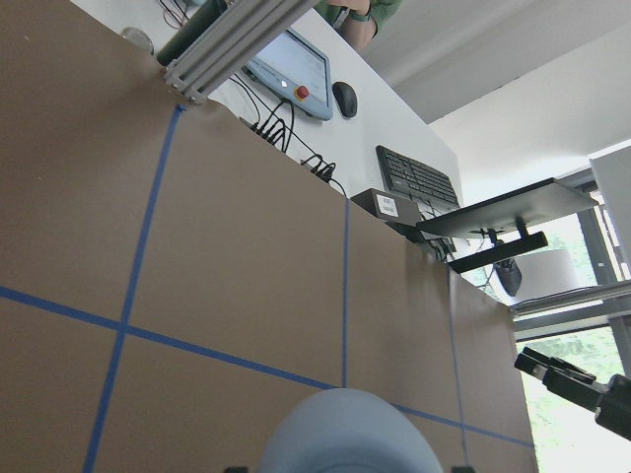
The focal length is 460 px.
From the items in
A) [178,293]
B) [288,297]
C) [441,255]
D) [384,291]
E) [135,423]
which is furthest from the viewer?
[441,255]

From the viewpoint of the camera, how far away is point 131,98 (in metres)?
0.636

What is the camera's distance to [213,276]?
661mm

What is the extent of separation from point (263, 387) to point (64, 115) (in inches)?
17.72

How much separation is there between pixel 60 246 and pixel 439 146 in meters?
1.628

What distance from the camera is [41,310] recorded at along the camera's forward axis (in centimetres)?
47.6

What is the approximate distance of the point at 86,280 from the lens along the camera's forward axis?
0.519 metres

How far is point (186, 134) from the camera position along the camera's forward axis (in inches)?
27.45

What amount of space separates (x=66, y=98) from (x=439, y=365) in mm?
948

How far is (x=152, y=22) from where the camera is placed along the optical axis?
0.839m

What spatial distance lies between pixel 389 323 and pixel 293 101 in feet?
1.860

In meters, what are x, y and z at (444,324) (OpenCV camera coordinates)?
(0.335, 0.225, 1.194)

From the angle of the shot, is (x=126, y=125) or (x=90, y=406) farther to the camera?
(x=126, y=125)

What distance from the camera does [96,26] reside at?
0.622 m

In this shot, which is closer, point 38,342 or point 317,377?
point 38,342

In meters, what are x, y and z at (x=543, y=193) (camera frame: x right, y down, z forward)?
(0.496, -0.098, 0.995)

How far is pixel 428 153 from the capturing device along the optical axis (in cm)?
175.5

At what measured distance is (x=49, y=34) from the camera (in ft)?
1.857

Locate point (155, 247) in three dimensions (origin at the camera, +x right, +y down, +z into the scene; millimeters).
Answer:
(-210, 12, 600)

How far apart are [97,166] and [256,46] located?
0.269 meters

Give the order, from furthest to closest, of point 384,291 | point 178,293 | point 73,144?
point 384,291
point 178,293
point 73,144

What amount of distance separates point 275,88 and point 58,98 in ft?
1.876

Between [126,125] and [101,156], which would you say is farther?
[126,125]
